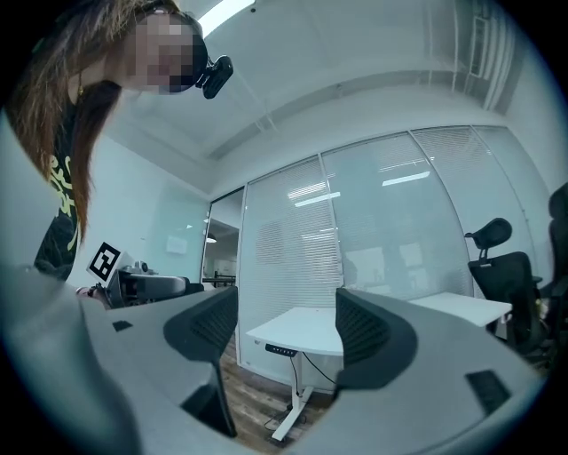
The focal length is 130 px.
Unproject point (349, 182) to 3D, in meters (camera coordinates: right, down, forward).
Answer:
(0.611, -0.408, 1.177)

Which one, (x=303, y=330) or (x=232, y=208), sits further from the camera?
(x=232, y=208)

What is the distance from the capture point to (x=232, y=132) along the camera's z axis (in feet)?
6.558

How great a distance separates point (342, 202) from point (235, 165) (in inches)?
76.70

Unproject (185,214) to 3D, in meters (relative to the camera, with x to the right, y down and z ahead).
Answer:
(-1.528, -0.165, 1.781)

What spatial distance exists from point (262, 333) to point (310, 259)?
2.382ft

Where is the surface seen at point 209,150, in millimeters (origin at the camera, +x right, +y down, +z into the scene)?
(-1501, -1488, 2258)

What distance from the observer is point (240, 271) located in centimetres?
143.3

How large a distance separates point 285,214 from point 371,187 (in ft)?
2.890

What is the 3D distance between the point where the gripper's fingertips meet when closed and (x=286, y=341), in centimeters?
54.8

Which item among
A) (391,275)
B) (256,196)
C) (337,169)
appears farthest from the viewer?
(256,196)

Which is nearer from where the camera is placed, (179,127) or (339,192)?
(339,192)

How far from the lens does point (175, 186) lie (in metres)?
1.690

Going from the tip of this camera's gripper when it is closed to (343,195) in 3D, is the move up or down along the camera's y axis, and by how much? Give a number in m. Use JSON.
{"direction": "up", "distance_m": 0.325}

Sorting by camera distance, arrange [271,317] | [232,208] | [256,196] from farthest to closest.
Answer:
1. [232,208]
2. [256,196]
3. [271,317]

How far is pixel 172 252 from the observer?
148.8cm

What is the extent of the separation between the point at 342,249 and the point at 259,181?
1.370m

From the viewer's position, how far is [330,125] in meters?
1.485

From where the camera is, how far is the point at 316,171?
140.8 cm

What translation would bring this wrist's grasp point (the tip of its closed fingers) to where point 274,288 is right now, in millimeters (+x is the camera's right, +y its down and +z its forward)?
(-93, 541, 1082)

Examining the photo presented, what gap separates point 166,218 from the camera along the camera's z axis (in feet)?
4.912

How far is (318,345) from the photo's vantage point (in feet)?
1.319

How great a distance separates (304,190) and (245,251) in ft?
3.142

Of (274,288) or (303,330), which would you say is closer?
(303,330)

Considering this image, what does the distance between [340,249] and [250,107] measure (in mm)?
2376

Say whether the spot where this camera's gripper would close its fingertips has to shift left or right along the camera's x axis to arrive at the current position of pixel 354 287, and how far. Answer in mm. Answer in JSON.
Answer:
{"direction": "right", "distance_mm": 528}

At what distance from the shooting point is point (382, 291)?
2.592ft
